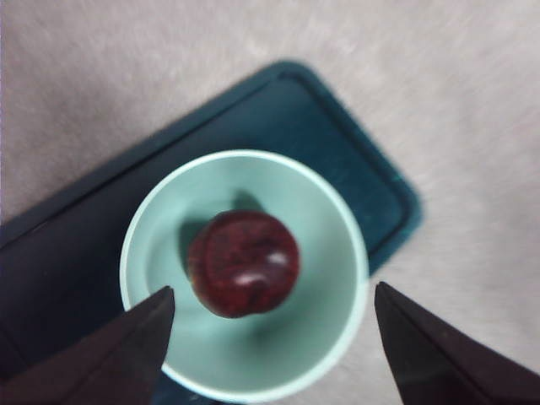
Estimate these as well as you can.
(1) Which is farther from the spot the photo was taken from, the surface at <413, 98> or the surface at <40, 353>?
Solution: The surface at <413, 98>.
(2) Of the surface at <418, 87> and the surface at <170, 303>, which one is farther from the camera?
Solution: The surface at <418, 87>.
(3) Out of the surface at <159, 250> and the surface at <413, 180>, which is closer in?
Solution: The surface at <159, 250>.
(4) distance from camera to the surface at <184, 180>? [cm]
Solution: 20.1 cm.
